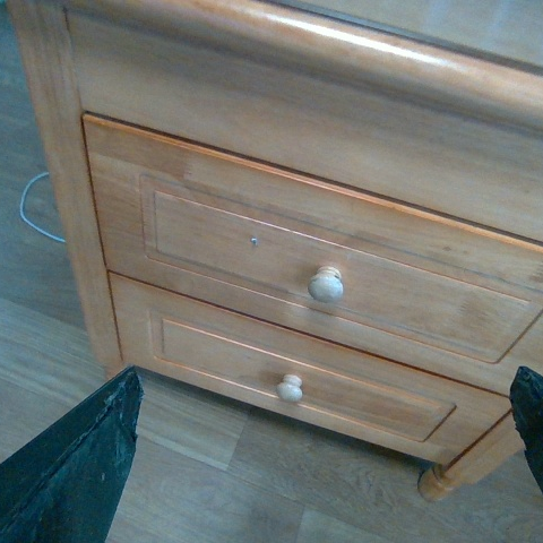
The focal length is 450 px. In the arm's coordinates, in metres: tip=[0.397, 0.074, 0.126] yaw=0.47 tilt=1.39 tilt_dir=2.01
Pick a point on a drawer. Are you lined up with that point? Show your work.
Drawer: at (223, 243)
Going straight down, the gripper lands: below the image
Error right in the image ≈ -0.034 m
Error up in the image ≈ 0.211 m
Image right, in the arm's axes = (cos(yaw), sin(yaw)) = (cos(0.47), sin(0.47)) = (0.892, 0.453)
Image up, in the arm's axes = (-sin(yaw), cos(yaw)) = (-0.453, 0.892)
Move = error right * image right + error up * image up = -0.034 * (0.892, 0.453) + 0.211 * (-0.453, 0.892) = (-0.126, 0.173) m
Goal = tip + move = (0.397, 0.074) + (-0.126, 0.173) = (0.271, 0.247) m
Distance to move = sqrt((-0.126)^2 + 0.173^2) = 0.214 m
Lined up (within 0.02 m)? 0.214 >= 0.02, so no
